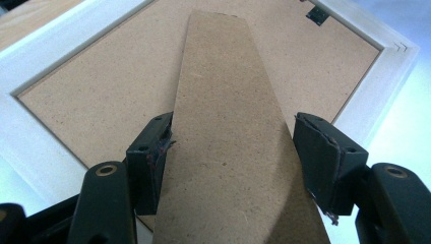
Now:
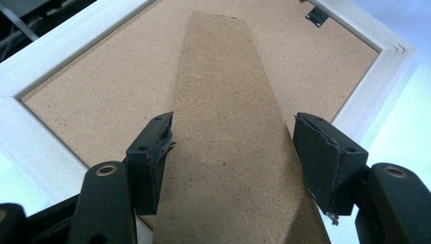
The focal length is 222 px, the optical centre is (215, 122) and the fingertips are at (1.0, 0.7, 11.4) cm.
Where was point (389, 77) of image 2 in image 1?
[392, 75]
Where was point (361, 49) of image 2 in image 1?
[362, 47]
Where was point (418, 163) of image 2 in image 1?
[419, 163]
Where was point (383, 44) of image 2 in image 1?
[385, 42]
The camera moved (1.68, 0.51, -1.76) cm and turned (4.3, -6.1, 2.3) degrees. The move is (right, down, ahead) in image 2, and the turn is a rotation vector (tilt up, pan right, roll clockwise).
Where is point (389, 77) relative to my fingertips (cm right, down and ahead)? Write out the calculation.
In image 1: (392, 75)
Lens distortion: small
Corrected for the turn = (392, 75) rotated by (-4.3, 6.1, -2.3) degrees = (429, 80)
Shift in x = 429 - 389 = 40 px
Pixels from centre = 429 - 215 = 214 px
Depth = (focal length × move right - pixels from centre × move ahead) / shift = (222 × 1.68 - 214 × (-1.76)) / 40 = (372.96 - (-376.64)) / 40 = 749.6 / 40 = 18.7 cm
Right of the camera ≈ 14.9 cm
Down from the camera ≈ -3.8 cm
From the fingertips = (right, down, depth) - fingertips = (14.9, -3.8, 18.7) - (1.0, 0.7, 11.4) = (13.9, -4.5, 7.3) cm
Between the fingers? no
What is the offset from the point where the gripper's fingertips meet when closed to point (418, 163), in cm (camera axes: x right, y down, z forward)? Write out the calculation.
In image 1: (419, 163)
Lens distortion: small
Corrected for the turn = (419, 163) rotated by (-4.3, 6.1, -2.3) degrees = (474, 176)
Shift in x = 474 - 418 = 56 px
Pixels from centre = 474 - 215 = 259 px
Depth = (focal length × move right - pixels from centre × move ahead) / shift = (222 × 1.68 - 259 × (-1.76)) / 56 = (372.96 - (-455.84)) / 56 = 828.8 / 56 = 14.8 cm
Right of the camera ≈ 13.7 cm
Down from the camera ≈ 2.8 cm
From the fingertips = (right, down, depth) - fingertips = (13.7, 2.8, 14.8) - (1.0, 0.7, 11.4) = (12.7, 2.1, 3.4) cm
Between the fingers? no
